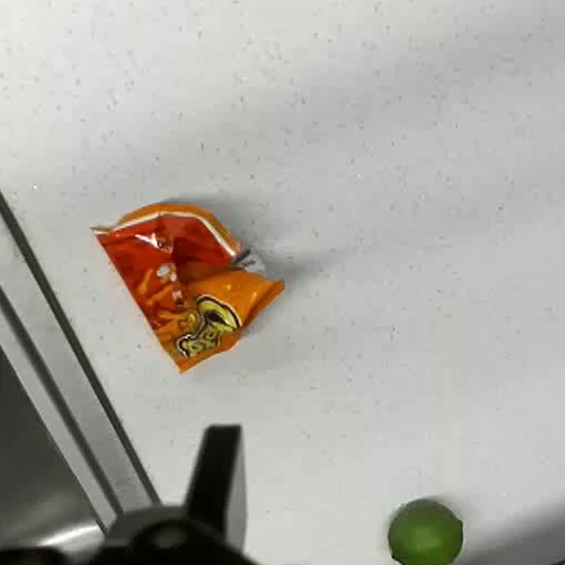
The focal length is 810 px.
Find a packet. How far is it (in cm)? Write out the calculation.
Location: (182, 286)
Edges: (155, 204), (237, 339)
Span in pixels = sqrt((237 - 155)**2 + (339 - 204)**2) = 158 px
Real span ~ 10.4 cm
Depth = focal length * real span / span in pixels = 810 * 10.4 / 158 = 53.3 cm
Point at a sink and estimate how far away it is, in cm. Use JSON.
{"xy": [13, 304], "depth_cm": 55.1}
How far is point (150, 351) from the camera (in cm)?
59.0
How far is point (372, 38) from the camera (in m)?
0.53
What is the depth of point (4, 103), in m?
0.50
